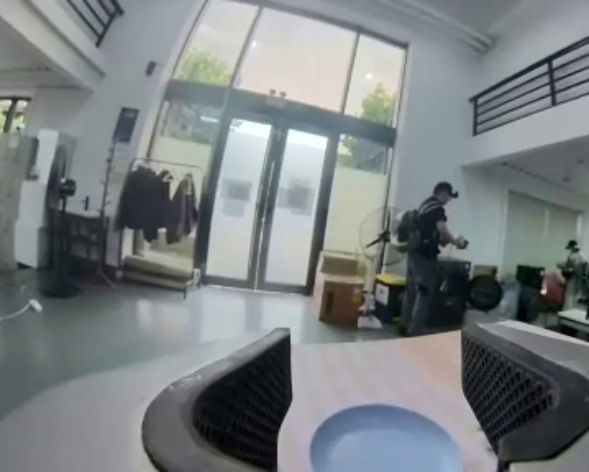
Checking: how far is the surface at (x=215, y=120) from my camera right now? about 3.4 meters
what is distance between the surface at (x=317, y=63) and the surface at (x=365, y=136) about 1.4 meters
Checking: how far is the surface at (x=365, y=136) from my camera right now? about 3.4 meters
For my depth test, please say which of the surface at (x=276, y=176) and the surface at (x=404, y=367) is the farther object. the surface at (x=276, y=176)
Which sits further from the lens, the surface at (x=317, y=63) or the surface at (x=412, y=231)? the surface at (x=317, y=63)
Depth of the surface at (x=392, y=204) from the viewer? about 3.3 meters
